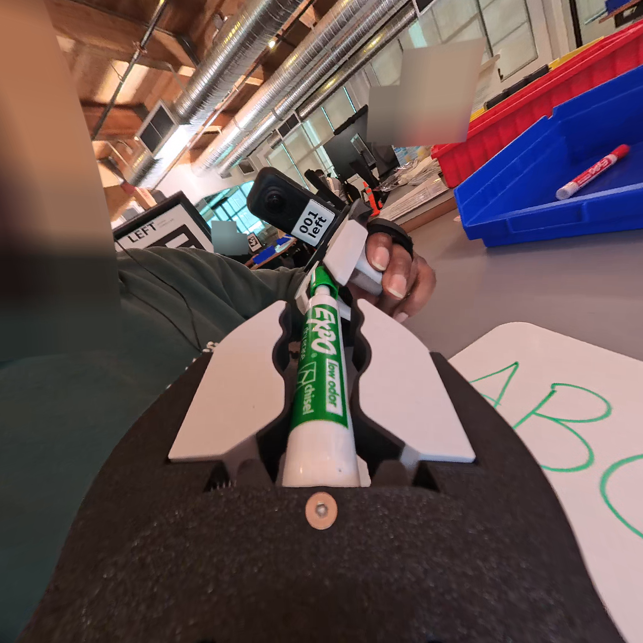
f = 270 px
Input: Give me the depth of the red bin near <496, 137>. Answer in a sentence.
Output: From the lens, the red bin near <496, 137> is about 62.3 centimeters away.
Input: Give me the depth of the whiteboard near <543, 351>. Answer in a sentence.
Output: From the lens, the whiteboard near <543, 351> is about 22.3 centimeters away.
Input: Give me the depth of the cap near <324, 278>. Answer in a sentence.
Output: From the lens, the cap near <324, 278> is about 15.6 centimeters away.
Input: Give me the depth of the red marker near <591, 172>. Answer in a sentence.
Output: From the lens, the red marker near <591, 172> is about 38.4 centimeters away.
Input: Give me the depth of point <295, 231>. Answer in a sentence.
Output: From the lens, point <295, 231> is about 27.3 centimeters away.
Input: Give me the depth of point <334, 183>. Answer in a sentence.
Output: From the lens, point <334, 183> is about 297.0 centimeters away.
